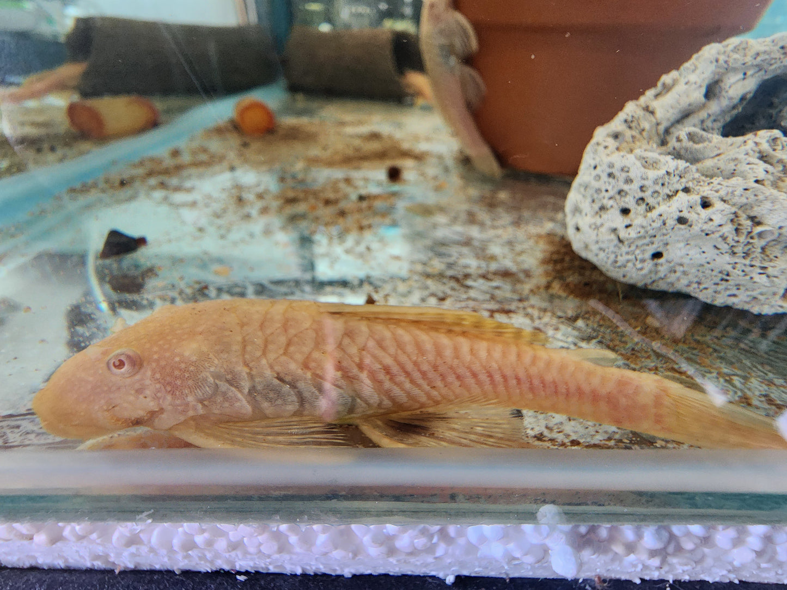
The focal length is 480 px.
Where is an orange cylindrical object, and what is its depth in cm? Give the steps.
Location: (111, 116)
Edges: (68, 118), (157, 114)
Size in pixels = sqrt((157 - 68)**2 + (118 - 114)**2) = 89 px
Physical size ~ 4.7 cm
Distance from the camera = focal length * physical size / size in pixels = 480 * 4.7 / 89 = 25.3 cm
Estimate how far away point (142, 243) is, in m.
0.26
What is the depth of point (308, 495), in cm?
14.0
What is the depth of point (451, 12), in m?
0.20
